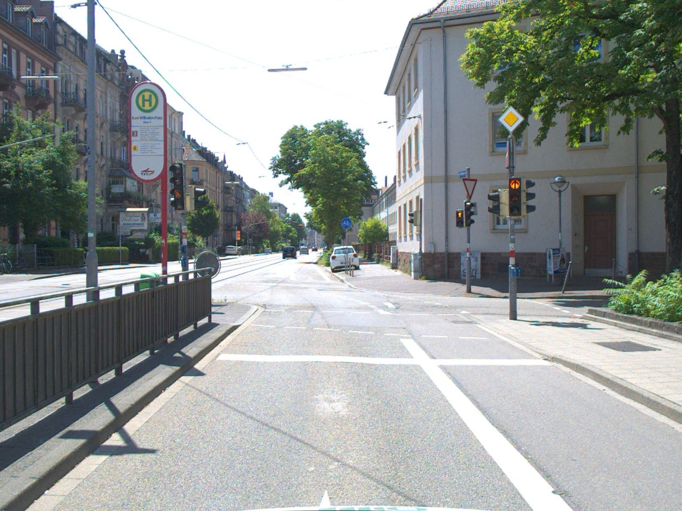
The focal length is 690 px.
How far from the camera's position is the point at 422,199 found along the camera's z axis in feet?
95.5

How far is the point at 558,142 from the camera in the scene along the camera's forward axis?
88.5 ft

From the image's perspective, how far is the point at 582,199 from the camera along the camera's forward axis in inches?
1068

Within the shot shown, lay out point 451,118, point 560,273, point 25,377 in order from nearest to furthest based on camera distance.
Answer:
point 25,377 → point 560,273 → point 451,118

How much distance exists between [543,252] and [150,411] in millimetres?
23056

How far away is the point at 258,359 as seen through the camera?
9568mm

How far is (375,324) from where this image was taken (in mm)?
14346

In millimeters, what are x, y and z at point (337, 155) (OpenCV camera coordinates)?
(-300, -8033, 57791)

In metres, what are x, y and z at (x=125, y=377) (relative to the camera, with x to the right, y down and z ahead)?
(-2.35, 1.27, 7.48)

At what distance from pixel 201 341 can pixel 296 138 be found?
59.5m

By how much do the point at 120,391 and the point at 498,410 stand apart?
3.71 m

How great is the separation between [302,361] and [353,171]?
49.2 meters

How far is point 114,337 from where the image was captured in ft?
23.9

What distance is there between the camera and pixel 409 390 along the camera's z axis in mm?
7618

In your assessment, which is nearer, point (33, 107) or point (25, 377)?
point (25, 377)

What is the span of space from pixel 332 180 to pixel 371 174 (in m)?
10.4

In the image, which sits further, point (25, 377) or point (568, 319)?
point (568, 319)

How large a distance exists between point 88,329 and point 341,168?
169 ft

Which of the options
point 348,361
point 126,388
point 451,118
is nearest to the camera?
point 126,388

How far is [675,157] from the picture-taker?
850 inches

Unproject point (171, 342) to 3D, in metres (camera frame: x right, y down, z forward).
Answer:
(-2.48, 1.21, 10.06)

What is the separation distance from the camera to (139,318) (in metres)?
8.22

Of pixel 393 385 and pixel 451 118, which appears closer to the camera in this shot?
pixel 393 385
